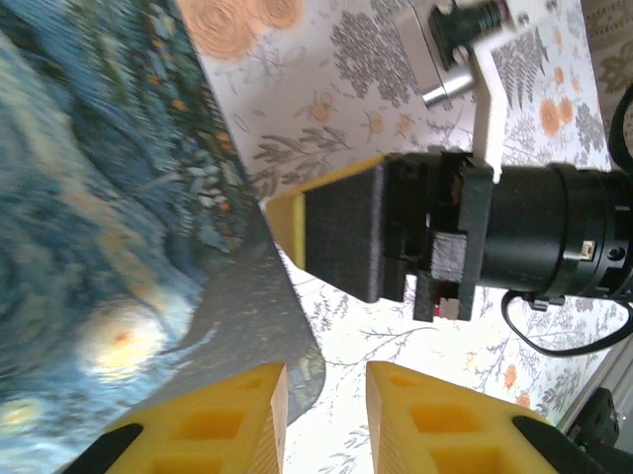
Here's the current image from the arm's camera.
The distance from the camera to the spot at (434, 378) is 0.078 meters.
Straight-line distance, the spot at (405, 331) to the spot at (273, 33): 0.219 meters.
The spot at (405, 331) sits 0.283 meters from the camera.
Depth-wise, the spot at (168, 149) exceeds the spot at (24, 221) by 0.021 meters.
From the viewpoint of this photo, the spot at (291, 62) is 0.236 meters away.
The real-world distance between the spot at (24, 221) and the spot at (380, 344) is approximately 0.222 meters.
